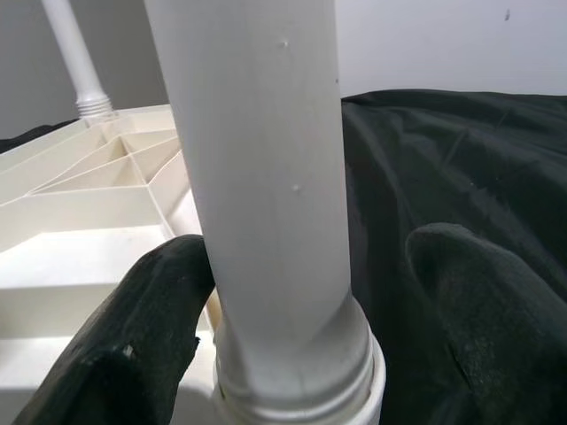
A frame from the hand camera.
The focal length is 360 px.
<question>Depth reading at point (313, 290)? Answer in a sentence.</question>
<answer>From the lens, point (313, 290) is about 78 mm away.</answer>
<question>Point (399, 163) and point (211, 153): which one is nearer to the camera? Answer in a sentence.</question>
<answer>Depth-wise, of point (399, 163) and point (211, 153), the nearer is point (211, 153).</answer>
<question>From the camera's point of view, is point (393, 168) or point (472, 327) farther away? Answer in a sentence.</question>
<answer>Looking at point (472, 327) and point (393, 168), the one further back is point (393, 168).</answer>
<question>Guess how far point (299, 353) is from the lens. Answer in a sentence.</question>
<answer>From the lens, point (299, 353) is about 80 mm away.</answer>
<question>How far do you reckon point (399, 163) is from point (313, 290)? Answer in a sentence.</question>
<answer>The distance of point (399, 163) from point (313, 290) is about 275 mm.</answer>
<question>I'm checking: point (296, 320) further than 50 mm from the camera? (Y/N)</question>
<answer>Y</answer>
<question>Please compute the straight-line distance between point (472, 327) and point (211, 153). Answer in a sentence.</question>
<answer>The distance from point (472, 327) to point (211, 153) is 62 mm.</answer>
